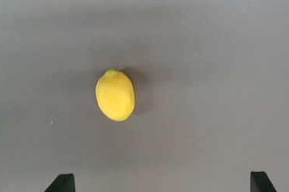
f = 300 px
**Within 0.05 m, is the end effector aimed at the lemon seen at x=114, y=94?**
no

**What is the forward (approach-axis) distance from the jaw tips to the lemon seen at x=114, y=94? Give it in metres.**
0.322 m or so.

